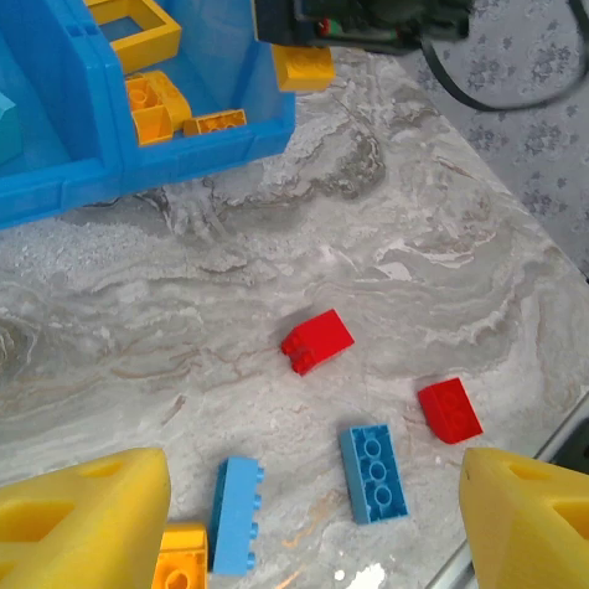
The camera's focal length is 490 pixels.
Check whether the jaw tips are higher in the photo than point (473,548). Yes.
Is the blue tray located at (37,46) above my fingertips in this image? Yes.
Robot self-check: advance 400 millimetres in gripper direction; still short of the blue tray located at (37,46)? No.
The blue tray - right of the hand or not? No.
